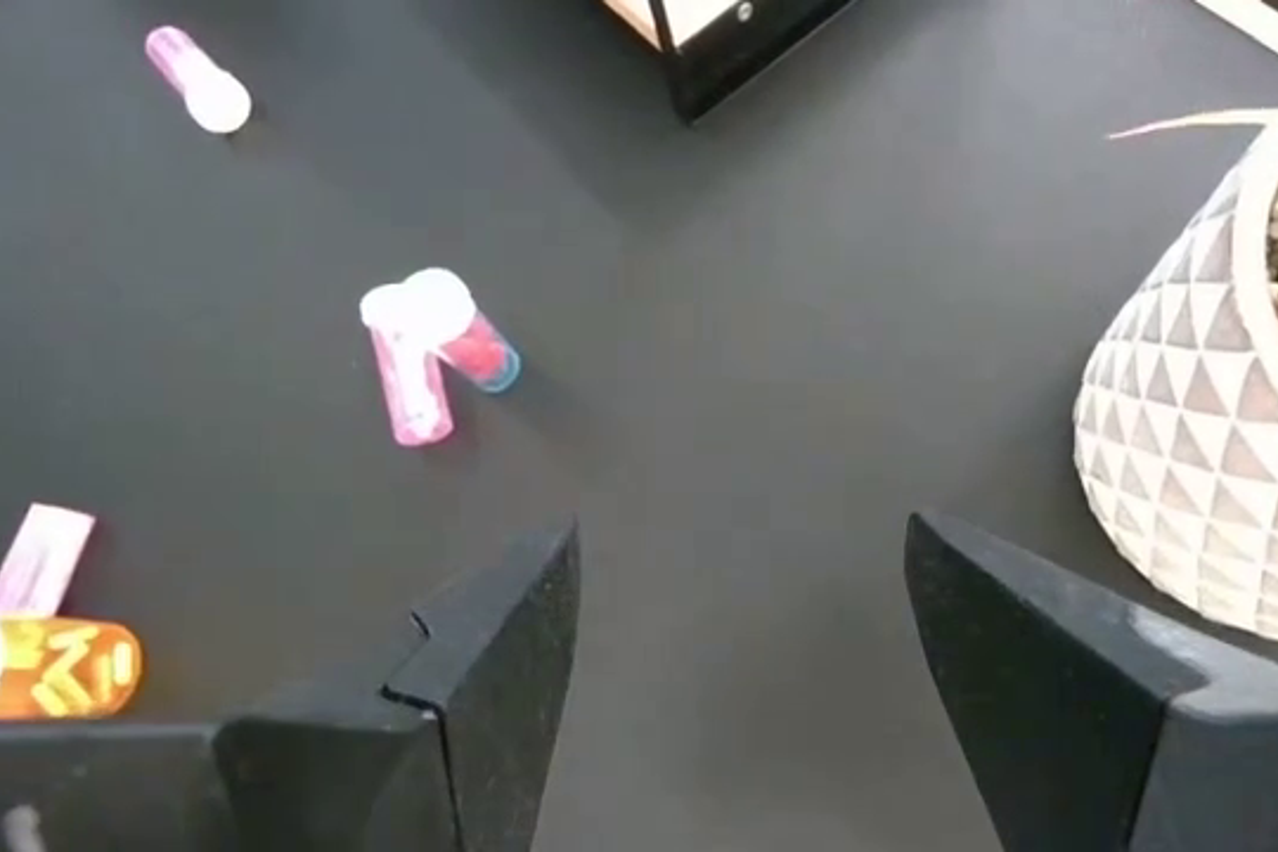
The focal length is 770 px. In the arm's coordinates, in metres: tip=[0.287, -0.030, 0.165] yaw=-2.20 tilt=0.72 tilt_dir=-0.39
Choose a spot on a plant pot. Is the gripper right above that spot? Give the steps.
Plant pot: at (1269, 524)
Where the gripper would land: (818, 636)
Gap right in the image ≈ 0.107 m
Gap up in the image ≈ 0.018 m
Image right, in the arm's axes = (cos(yaw), sin(yaw)) = (cos(-2.20), sin(-2.20)) = (-0.589, -0.808)
Image up, in the arm's axes = (-sin(yaw), cos(yaw)) = (0.808, -0.589)
Move = gap right · image right + gap up · image up = 0.107 · (-0.589, -0.808) + 0.018 · (0.808, -0.589) = (-0.048, -0.097) m
Target = tip + move = (0.287, -0.030) + (-0.048, -0.097) = (0.239, -0.127) m
Distance to move = √((-0.048)² + (-0.097)²) = 0.108 m
Lined up (within 0.02 m)? 0.108 ≥ 0.02, so no
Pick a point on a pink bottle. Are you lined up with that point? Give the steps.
Pink bottle: at (422, 424)
Where the gripper would land: (818, 636)
Gap right in the image ≈ -0.149 m
Gap up in the image ≈ 0.081 m
Image right, in the arm's axes = (cos(yaw), sin(yaw)) = (cos(-2.20), sin(-2.20)) = (-0.589, -0.808)
Image up, in the arm's axes = (-sin(yaw), cos(yaw)) = (0.808, -0.589)
Move = gap right · image right + gap up · image up = -0.149 · (-0.589, -0.808) + 0.081 · (0.808, -0.589) = (0.153, 0.073) m
Target = tip + move = (0.287, -0.030) + (0.153, 0.073) = (0.440, 0.043) m
Distance to move = √(0.153² + 0.073²) = 0.170 m
Lined up (within 0.02 m)? 0.170 ≥ 0.02, so no
